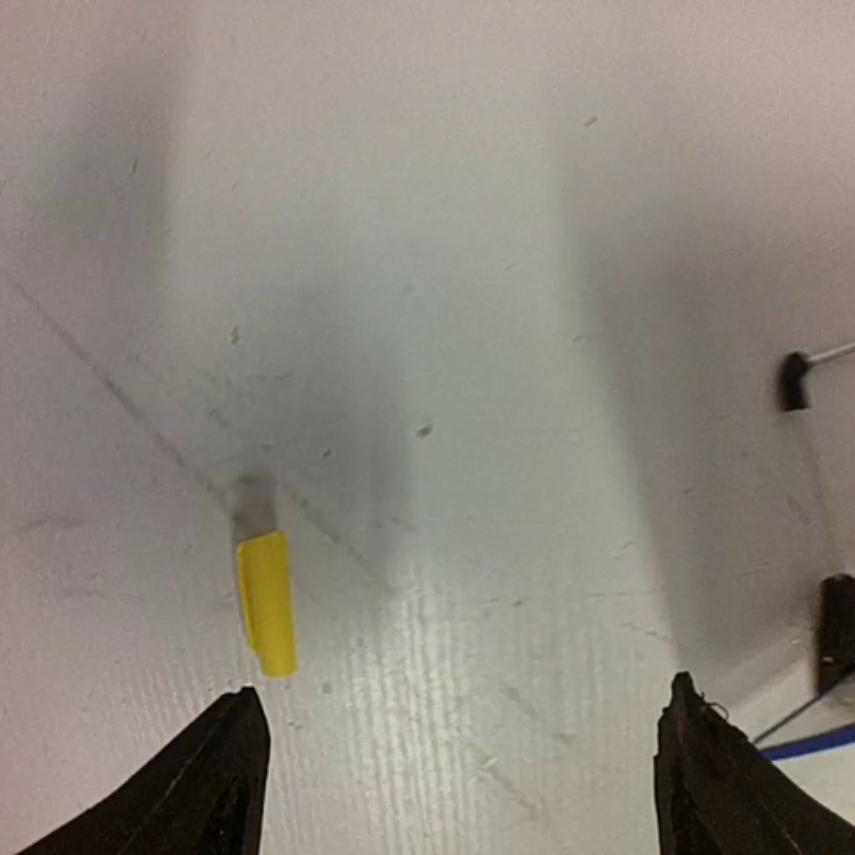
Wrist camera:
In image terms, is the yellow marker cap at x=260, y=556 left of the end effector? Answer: Yes
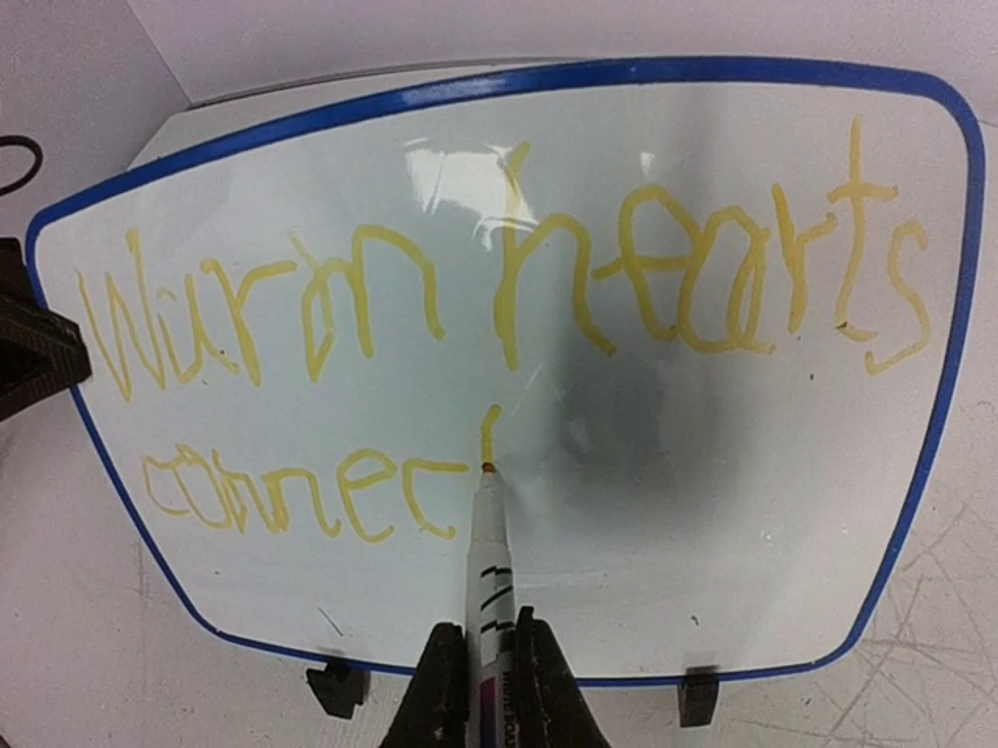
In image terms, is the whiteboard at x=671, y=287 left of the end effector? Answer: No
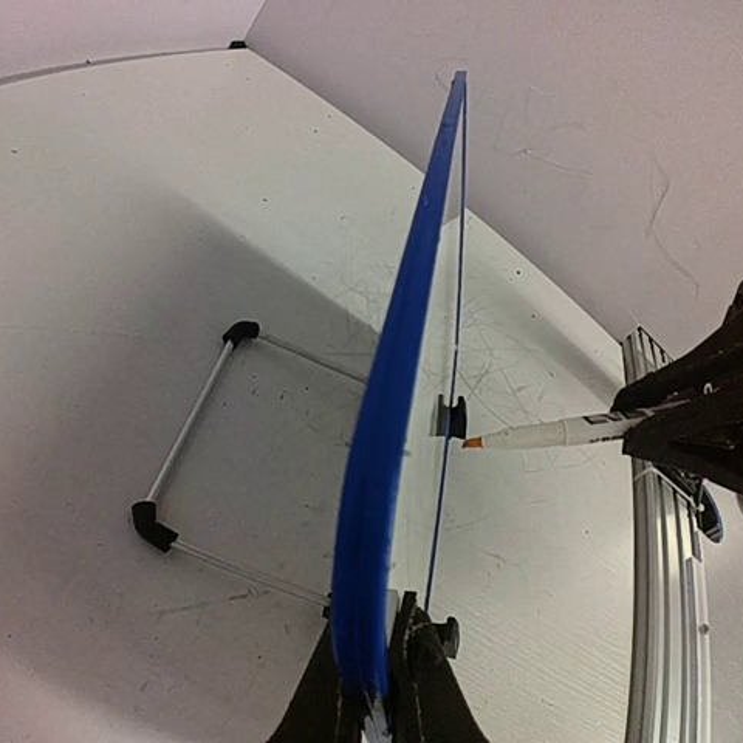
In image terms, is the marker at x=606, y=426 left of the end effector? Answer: No
